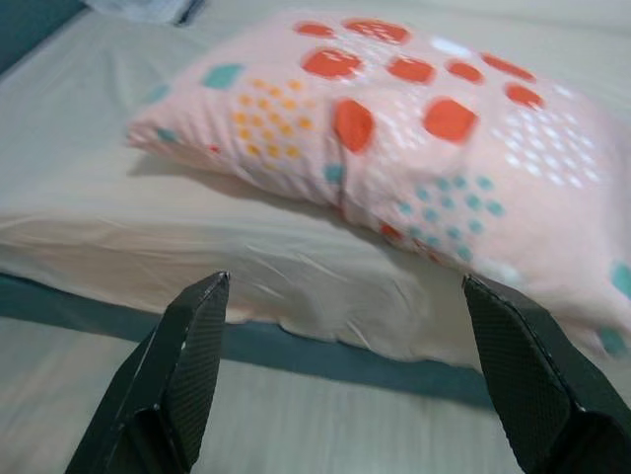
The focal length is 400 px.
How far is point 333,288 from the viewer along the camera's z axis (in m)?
0.543

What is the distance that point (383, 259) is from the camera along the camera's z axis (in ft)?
1.649

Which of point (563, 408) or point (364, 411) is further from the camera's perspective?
point (364, 411)

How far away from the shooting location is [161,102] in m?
0.523

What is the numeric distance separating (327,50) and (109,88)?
0.544 m

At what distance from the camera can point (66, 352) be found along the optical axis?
88.6cm

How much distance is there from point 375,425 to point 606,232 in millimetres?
583

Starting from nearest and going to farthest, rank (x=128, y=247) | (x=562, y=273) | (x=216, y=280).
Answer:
1. (x=216, y=280)
2. (x=562, y=273)
3. (x=128, y=247)

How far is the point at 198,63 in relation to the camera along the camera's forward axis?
0.548 meters

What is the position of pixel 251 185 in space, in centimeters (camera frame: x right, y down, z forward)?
(-8.8, -6.4, 55.6)

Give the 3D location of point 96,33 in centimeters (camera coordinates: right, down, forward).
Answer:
(-52.8, -47.7, 96.5)

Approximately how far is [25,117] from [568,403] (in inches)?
37.91

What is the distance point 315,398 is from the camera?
83.2 centimetres

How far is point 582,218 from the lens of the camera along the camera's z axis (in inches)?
15.97

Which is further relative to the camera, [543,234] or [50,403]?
[50,403]

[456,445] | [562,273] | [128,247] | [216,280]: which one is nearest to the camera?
[216,280]

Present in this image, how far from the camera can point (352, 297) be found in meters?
0.550

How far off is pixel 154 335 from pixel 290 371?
0.824 m

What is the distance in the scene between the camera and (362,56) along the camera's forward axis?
51.0 cm

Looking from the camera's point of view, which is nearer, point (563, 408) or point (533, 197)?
point (563, 408)

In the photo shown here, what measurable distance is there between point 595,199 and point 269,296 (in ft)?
1.382

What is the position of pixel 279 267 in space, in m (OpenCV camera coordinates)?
(-0.048, 0.047, 0.538)

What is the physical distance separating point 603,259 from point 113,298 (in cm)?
70.6
